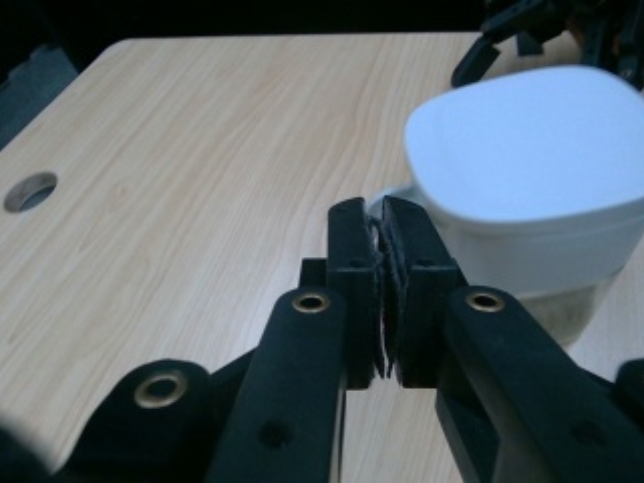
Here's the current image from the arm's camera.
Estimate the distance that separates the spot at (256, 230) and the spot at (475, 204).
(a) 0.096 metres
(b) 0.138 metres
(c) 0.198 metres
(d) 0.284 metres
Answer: (c)
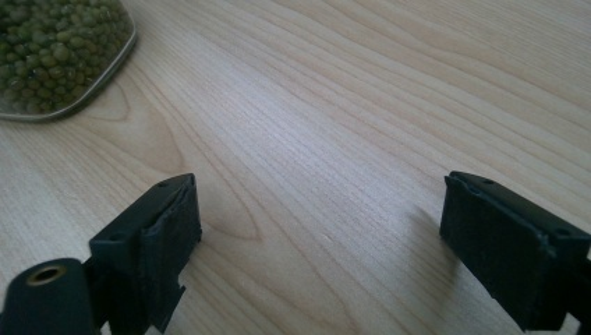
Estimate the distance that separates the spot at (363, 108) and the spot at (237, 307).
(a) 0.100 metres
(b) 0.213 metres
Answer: (a)
